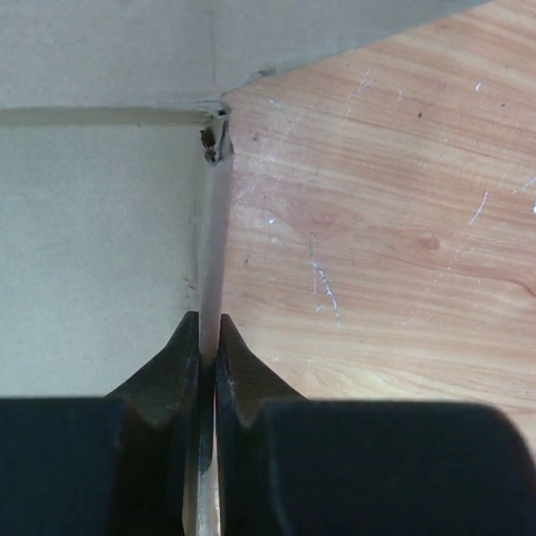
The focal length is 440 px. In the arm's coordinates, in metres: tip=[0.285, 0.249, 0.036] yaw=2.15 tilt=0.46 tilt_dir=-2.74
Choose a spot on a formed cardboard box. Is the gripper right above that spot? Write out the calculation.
Formed cardboard box: pixel (32, 175)
Going straight down, the gripper lands at: (191, 296)
Offset right in the picture ≈ -0.052 m
Offset up in the picture ≈ 0.047 m
Picture right, in the arm's axes = (cos(yaw), sin(yaw)) = (cos(2.15), sin(2.15)) = (-0.547, 0.837)
Picture up, in the arm's axes = (-sin(yaw), cos(yaw)) = (-0.837, -0.547)
Move = offset right · picture right + offset up · picture up = -0.052 · (-0.547, 0.837) + 0.047 · (-0.837, -0.547) = (-0.011, -0.069) m
Goal = tip + move = (0.285, 0.249) + (-0.011, -0.069) = (0.274, 0.180) m
Length of the move = √((-0.011)² + (-0.069)²) = 0.070 m
Lined up (within 0.02 m)? 0.070 ≥ 0.02, so no
